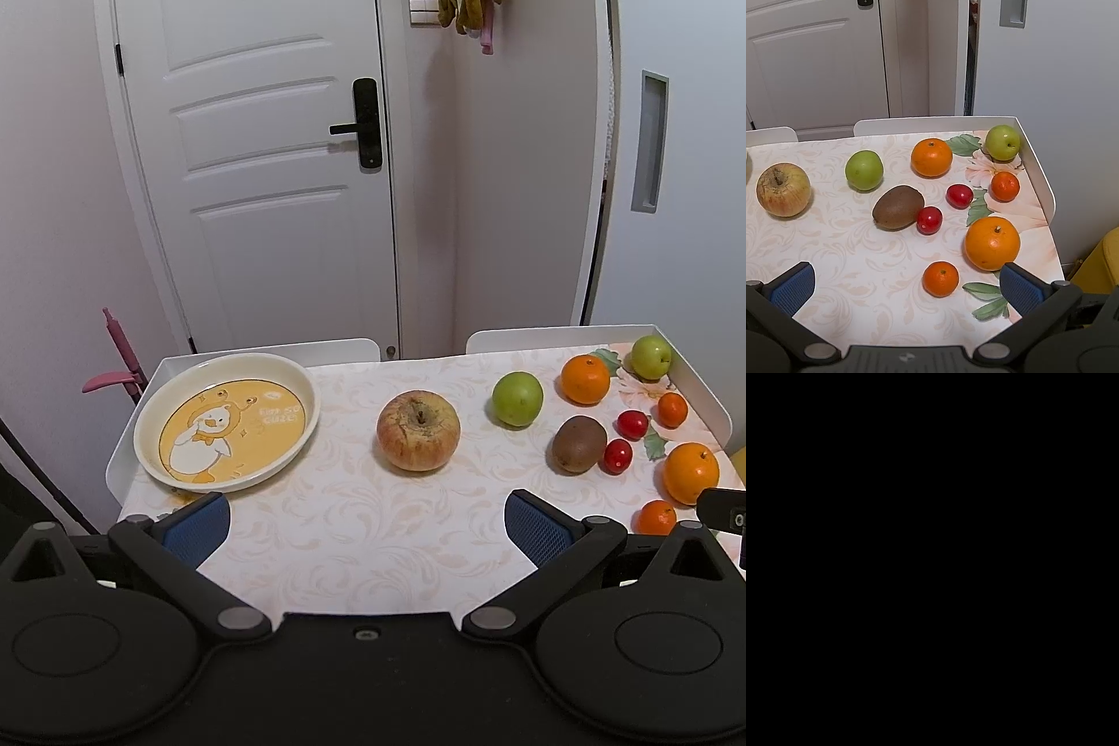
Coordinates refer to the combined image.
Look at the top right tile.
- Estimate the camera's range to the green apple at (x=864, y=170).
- 38.1 centimeters
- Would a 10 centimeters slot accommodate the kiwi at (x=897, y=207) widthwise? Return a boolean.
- true
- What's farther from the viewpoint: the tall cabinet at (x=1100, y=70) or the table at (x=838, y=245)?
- the tall cabinet
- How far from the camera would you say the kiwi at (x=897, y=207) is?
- 34.7 centimeters
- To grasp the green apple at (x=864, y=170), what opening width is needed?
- 5.1 centimeters
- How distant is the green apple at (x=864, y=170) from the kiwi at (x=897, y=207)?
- 7.3 centimeters
